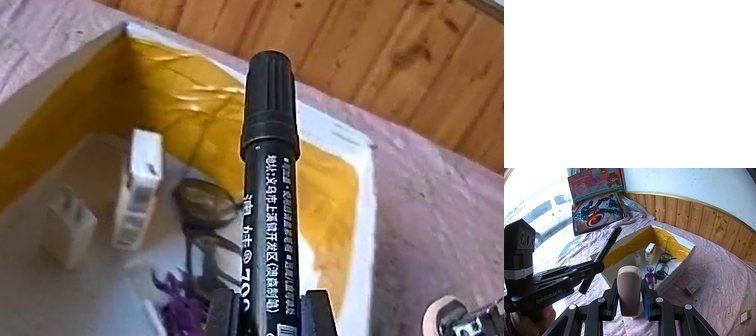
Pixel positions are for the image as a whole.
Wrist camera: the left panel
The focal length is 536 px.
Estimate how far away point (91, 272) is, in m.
0.357
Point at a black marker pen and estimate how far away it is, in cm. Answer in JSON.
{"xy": [266, 201], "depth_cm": 13.1}
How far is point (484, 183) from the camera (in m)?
0.755
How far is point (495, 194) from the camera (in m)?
0.744
